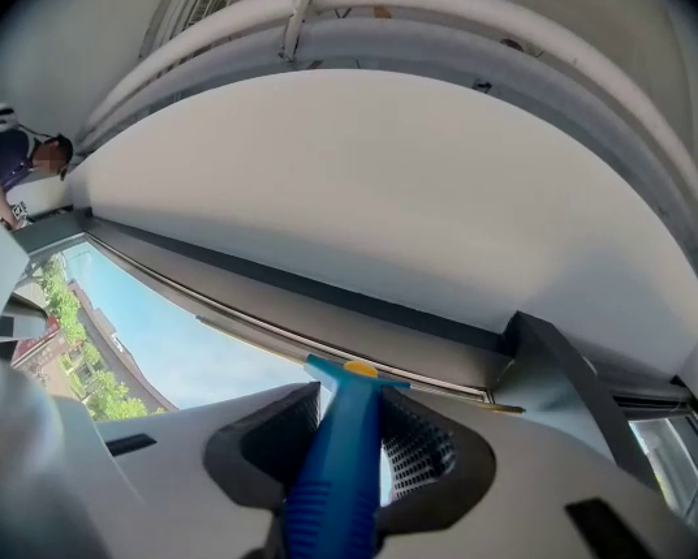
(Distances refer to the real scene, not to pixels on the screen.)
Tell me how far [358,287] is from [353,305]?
26mm

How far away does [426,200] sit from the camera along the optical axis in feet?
0.682

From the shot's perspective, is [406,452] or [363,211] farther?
[363,211]

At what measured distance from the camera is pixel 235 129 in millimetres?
230

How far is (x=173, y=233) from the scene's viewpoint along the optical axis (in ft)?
1.121

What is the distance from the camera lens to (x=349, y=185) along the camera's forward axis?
0.225 metres

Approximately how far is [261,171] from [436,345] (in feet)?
1.102

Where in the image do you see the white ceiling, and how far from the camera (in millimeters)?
(370, 173), 213 millimeters

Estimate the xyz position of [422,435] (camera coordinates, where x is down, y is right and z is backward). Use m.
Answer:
(0.062, 0.029, -0.062)

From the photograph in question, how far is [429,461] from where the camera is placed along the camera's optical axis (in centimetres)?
5.7

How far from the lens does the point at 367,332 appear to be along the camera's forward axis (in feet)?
0.838

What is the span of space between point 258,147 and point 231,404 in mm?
297

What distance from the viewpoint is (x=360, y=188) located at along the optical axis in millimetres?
223

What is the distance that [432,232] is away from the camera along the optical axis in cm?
21.8

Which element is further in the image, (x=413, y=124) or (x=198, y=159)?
(x=198, y=159)

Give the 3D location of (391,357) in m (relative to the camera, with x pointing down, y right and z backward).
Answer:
(0.102, 0.055, -0.244)

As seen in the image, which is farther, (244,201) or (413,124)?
(244,201)

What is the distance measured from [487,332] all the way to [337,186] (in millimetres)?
277

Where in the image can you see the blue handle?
(337,486)
